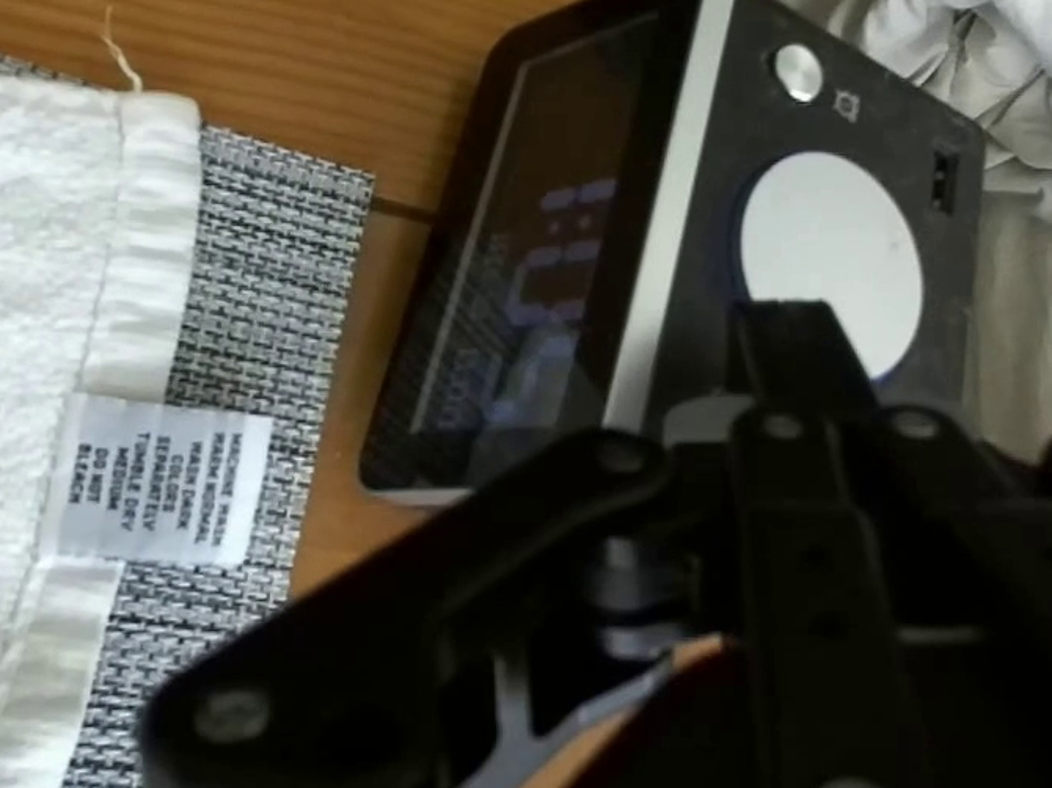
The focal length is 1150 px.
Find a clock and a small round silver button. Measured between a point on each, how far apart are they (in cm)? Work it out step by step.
Clock: at (705, 165), depth ≈ 18.6 cm
Small round silver button: at (796, 66), depth ≈ 19.9 cm
Difference across the image ≈ 2.5 cm
Depth difference = 19.9 − 18.6 = 1.3 cm
Straight-line distance = √(difference across the image² + depth difference²) = √(2.5² + 1.3²) = 2.8 cm
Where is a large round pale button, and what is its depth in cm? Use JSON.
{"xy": [825, 236], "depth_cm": 19.1}
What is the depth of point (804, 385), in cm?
14.2
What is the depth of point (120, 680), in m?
0.184
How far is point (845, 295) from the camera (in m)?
0.190
